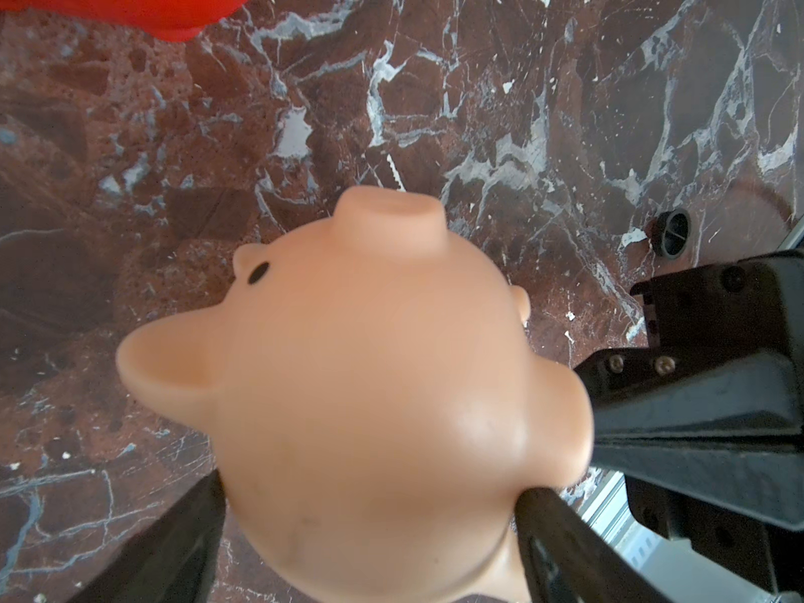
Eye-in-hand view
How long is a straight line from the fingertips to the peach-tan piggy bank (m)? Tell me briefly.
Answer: Close to 0.041 m.
